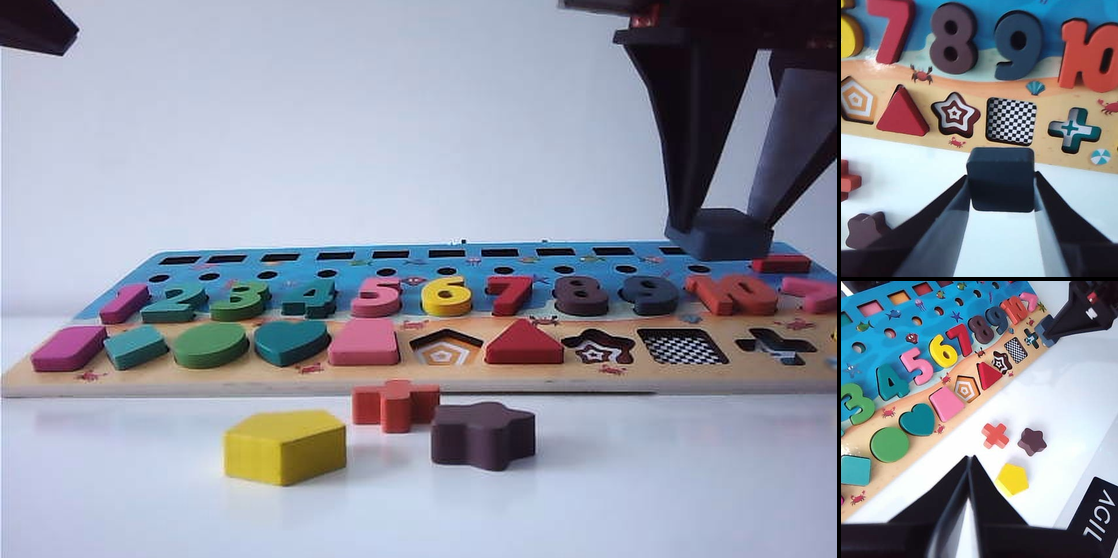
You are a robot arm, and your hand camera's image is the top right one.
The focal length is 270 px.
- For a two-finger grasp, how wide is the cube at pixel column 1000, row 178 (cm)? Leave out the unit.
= 2.9
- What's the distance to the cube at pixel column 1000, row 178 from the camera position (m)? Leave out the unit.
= 0.116
